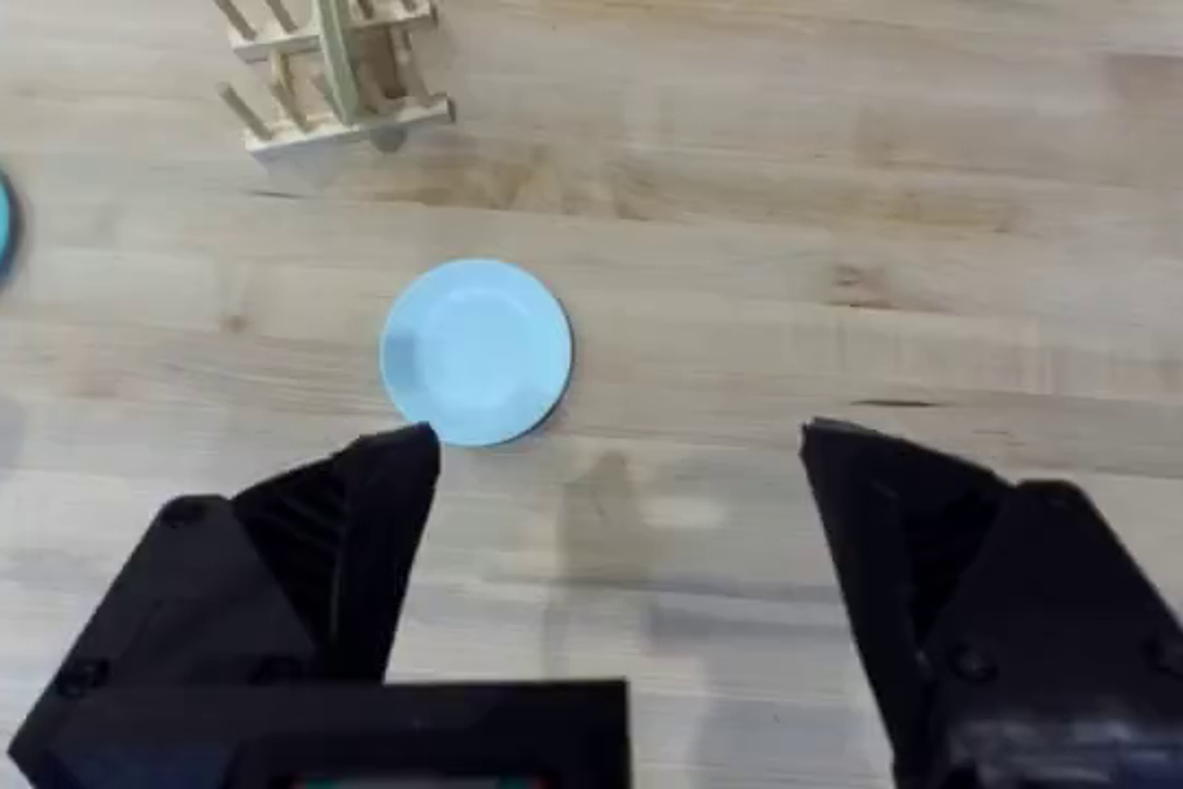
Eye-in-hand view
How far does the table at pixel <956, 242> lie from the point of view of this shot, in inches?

It's 19.7 inches away.

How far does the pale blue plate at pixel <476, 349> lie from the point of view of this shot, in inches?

It's 19.0 inches away.

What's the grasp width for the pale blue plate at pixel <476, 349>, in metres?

It measures about 0.117 metres.

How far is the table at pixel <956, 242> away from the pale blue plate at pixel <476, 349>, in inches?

About 12.0 inches, straight-line.

